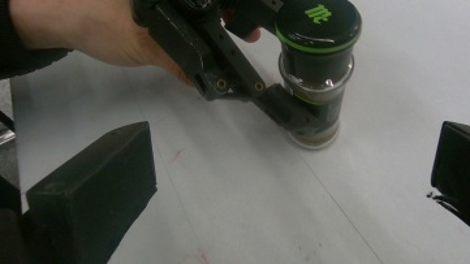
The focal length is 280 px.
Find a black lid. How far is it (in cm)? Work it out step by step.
Location: (319, 17)
Edges: (276, 23), (361, 23)
Size in pixels = 361 - 276 = 85 px
True size ~ 4.0 cm
Distance from the camera = focal length * true size / size in pixels = 280 * 4.0 / 85 = 13.2 cm
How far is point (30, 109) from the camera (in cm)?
26.1
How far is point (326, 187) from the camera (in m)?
0.198
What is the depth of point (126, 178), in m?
0.073
